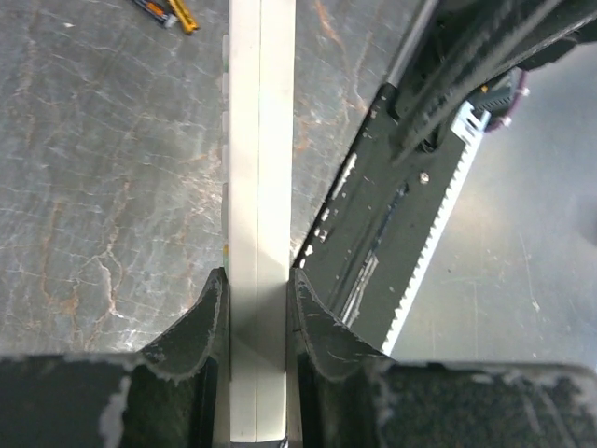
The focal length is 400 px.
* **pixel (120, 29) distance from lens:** 26 centimetres
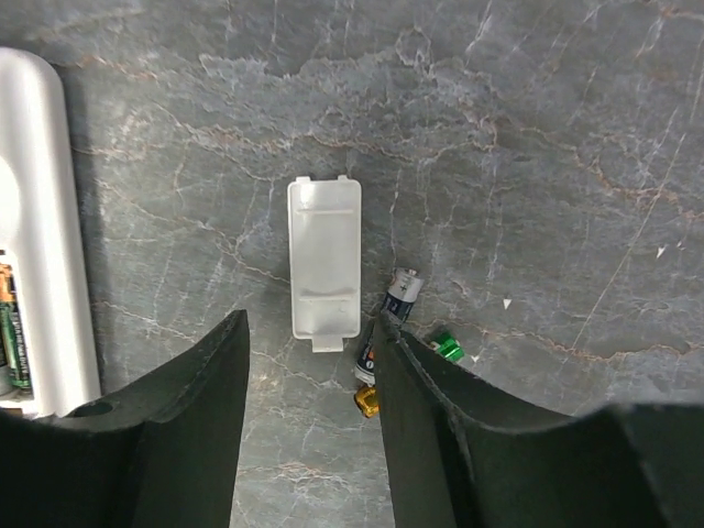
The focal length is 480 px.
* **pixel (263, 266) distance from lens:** 16 centimetres
